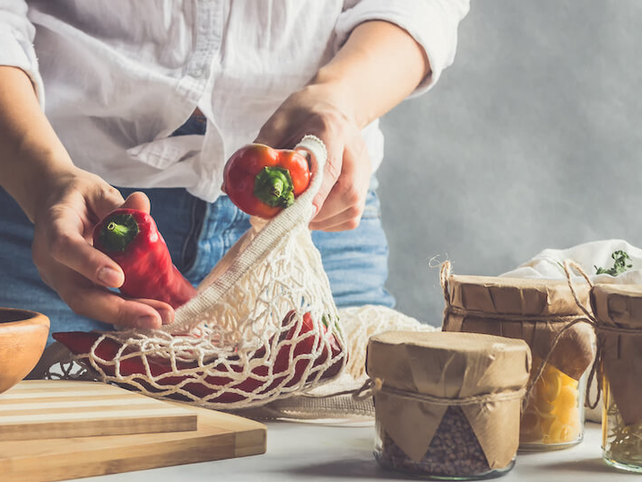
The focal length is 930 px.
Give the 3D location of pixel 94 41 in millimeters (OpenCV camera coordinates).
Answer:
(-292, -257, 1178)

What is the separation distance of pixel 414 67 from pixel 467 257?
2.53 feet

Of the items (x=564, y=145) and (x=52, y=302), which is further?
(x=564, y=145)

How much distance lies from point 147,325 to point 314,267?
0.18m

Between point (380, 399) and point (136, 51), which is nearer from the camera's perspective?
point (380, 399)

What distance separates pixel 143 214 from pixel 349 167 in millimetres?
248

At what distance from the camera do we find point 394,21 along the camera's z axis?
1215mm

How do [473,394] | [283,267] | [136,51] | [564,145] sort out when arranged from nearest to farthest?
[473,394]
[283,267]
[136,51]
[564,145]

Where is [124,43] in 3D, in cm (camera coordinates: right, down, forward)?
(-26, -26, 121)

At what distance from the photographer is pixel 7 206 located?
127 centimetres

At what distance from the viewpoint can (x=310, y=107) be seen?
39.0 inches

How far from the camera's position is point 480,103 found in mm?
1922

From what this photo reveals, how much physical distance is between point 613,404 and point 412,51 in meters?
0.66

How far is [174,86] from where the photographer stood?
45.9 inches

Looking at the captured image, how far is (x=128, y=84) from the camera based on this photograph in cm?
118

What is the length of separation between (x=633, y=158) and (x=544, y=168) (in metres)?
0.18

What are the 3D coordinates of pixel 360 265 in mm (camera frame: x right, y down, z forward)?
(59, 37, 1436)

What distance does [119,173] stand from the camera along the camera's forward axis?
1230mm

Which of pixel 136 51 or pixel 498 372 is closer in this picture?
pixel 498 372

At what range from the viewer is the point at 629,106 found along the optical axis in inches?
76.6

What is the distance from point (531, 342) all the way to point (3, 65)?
680 millimetres

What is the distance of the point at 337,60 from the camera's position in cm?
115

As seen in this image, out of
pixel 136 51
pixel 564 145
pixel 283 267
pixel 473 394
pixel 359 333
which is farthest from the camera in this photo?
pixel 564 145
